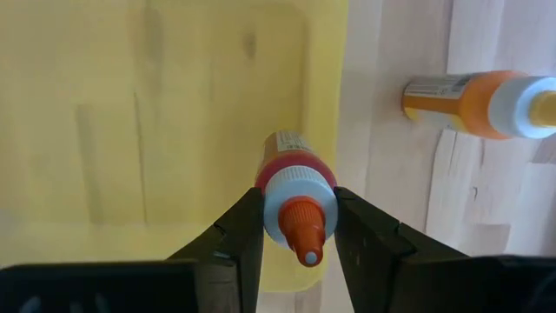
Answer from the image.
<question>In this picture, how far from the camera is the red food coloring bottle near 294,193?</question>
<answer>3.8 inches.</answer>
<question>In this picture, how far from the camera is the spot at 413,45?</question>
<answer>8.1 inches.</answer>
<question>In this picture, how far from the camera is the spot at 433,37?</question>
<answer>8.1 inches.</answer>
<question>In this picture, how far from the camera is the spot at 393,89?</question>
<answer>8.4 inches.</answer>
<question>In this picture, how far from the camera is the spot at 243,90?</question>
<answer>8.2 inches.</answer>
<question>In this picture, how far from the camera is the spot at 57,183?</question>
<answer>8.6 inches.</answer>
